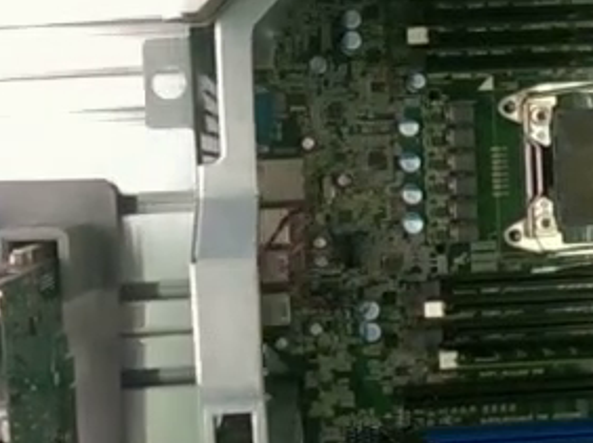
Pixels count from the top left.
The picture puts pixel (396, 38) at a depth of 352 millimeters.
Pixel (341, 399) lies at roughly 364 millimeters from the camera.
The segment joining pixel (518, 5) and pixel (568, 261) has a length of 113 millimeters.
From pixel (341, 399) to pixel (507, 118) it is 143 millimeters.
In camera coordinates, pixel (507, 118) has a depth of 354 millimeters.
